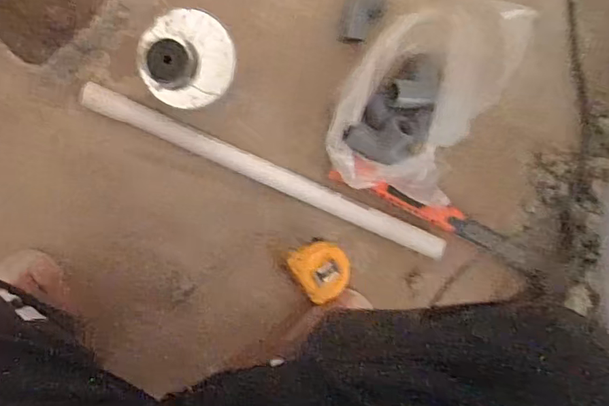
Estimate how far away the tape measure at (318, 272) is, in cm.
60.5
